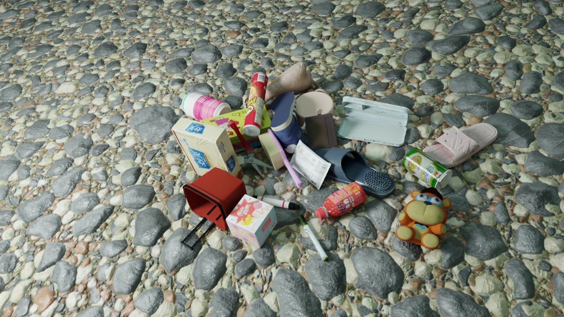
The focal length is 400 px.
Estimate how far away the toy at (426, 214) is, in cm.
99.6
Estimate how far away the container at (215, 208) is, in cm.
109.2
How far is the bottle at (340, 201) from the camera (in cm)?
107.1
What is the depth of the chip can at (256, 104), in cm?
125.7
